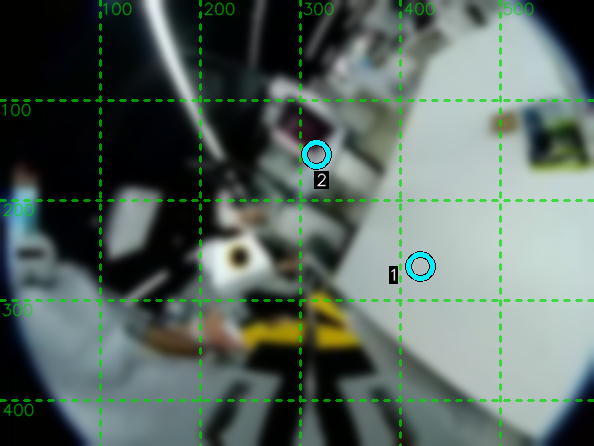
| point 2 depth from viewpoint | 78.1 centimetres |
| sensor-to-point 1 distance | 25.5 centimetres |
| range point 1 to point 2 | 66.1 centimetres |
